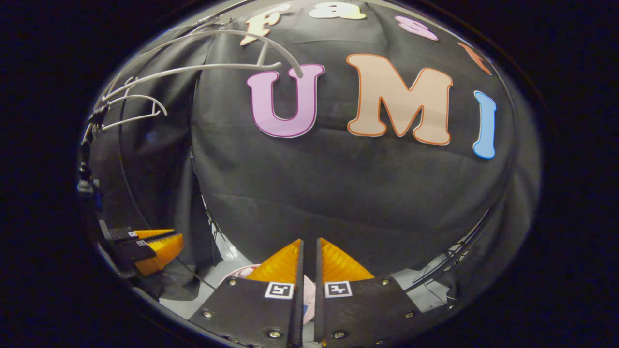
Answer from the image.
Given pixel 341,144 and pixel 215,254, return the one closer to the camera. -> Pixel 341,144.
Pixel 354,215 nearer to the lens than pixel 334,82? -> No.
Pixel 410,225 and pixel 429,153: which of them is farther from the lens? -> Pixel 410,225.
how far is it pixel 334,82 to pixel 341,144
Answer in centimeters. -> 21.8 centimetres.
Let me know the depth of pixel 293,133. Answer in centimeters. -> 47.3 centimetres.
